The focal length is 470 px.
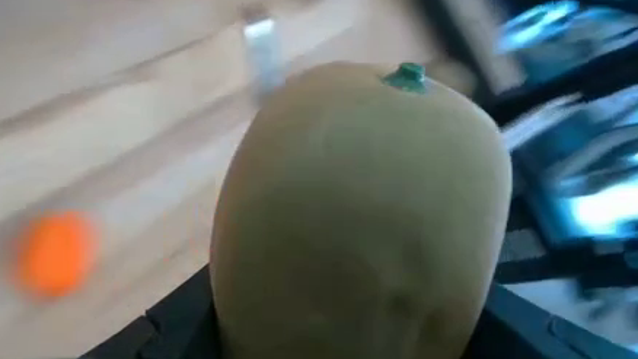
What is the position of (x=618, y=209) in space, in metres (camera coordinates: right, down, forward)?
(0.392, 0.040, 0.640)

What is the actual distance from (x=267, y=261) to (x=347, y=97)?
0.093 ft

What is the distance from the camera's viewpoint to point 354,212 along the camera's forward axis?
0.226 ft

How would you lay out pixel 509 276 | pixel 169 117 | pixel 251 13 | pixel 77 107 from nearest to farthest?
1. pixel 77 107
2. pixel 169 117
3. pixel 251 13
4. pixel 509 276

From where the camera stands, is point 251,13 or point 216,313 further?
point 251,13

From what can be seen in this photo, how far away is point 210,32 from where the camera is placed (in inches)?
14.68

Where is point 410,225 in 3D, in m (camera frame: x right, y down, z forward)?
(0.013, 0.007, 0.069)

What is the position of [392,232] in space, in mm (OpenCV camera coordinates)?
(11, 8, 69)

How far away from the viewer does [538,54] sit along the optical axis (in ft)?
1.939

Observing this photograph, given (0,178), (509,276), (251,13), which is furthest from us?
(509,276)

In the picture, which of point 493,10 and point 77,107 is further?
point 493,10

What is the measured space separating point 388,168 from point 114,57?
29.4 cm

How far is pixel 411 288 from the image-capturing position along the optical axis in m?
0.071

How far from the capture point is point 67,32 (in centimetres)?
29.3

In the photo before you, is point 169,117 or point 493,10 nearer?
point 169,117

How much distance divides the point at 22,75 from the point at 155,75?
8.5 cm

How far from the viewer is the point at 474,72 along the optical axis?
62.4 cm

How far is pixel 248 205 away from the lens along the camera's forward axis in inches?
2.87

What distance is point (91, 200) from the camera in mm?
272

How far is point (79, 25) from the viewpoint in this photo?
0.299 m

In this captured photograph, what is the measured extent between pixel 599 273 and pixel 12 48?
710 millimetres

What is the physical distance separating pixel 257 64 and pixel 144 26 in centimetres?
9.7
